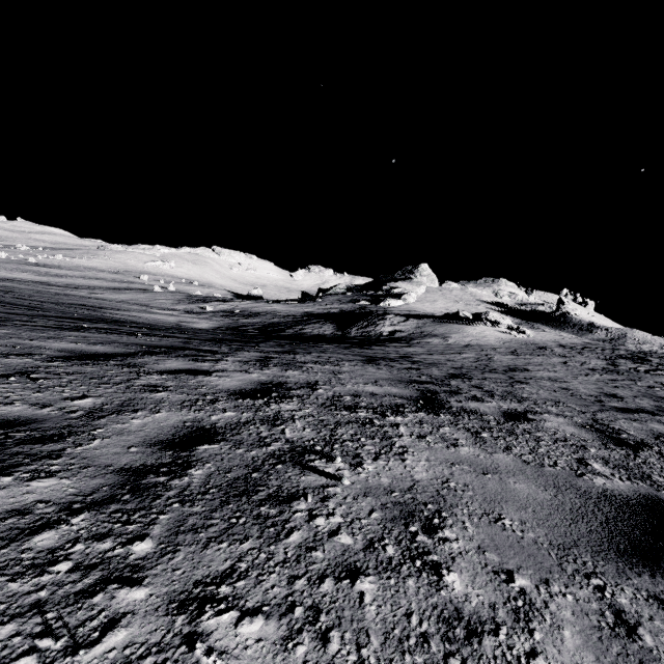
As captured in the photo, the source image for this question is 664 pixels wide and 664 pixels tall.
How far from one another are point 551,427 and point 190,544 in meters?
4.19

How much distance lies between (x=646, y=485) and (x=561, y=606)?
2.09 m

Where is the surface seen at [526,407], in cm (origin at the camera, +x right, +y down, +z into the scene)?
(299, 115, 510)

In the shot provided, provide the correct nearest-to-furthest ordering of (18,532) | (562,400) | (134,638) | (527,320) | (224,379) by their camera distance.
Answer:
(134,638) < (18,532) < (224,379) < (562,400) < (527,320)

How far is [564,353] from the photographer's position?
66.6 feet

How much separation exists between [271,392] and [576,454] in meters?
2.97

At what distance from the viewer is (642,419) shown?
5.56m

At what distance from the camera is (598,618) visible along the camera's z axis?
1.15m

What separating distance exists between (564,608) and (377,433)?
1663mm

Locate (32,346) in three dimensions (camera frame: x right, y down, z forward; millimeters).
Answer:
(-3604, 169, 3998)

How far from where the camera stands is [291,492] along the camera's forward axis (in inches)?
65.1

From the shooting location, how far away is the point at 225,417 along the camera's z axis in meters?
2.58

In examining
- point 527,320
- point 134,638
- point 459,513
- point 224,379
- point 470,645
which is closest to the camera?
point 134,638

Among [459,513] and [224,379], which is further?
[224,379]

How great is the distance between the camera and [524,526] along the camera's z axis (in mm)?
1670

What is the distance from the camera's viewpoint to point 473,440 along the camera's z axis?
2.98m

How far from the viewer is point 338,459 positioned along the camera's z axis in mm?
2023

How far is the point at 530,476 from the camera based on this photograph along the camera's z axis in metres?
2.34

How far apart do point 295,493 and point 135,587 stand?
77 cm

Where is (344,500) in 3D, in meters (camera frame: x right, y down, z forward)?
(0.06, 0.84, 1.65)

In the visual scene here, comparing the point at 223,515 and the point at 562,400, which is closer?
the point at 223,515

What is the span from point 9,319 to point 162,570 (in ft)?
25.7

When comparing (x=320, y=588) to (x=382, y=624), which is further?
(x=320, y=588)
